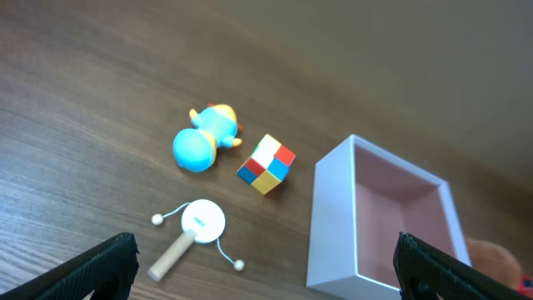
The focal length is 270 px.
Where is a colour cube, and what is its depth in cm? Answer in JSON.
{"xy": [263, 170], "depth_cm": 33.9}
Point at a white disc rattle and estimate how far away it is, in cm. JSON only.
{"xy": [202, 217], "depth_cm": 31.1}
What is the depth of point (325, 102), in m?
0.552
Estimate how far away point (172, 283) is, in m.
0.272
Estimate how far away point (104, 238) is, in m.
0.266
